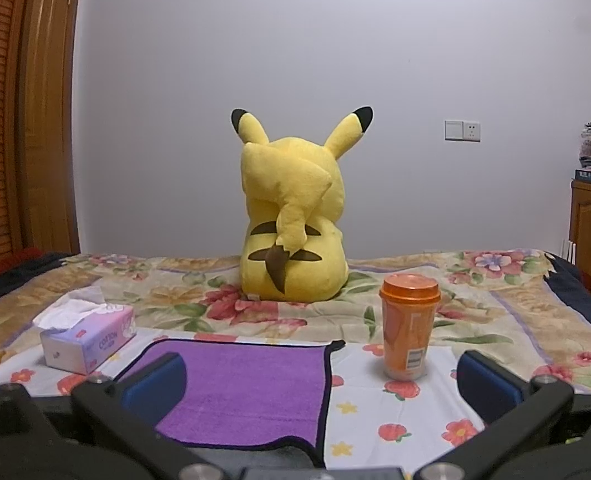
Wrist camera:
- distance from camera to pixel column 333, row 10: 1.678m.
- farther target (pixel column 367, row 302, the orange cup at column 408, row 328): Pixel column 367, row 302.
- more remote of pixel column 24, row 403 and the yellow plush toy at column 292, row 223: The yellow plush toy at column 292, row 223.
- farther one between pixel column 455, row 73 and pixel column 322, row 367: Pixel column 455, row 73.
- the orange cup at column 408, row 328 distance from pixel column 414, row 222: 1.402m.
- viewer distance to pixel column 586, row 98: 1.549m.
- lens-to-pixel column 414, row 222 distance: 1.828m.
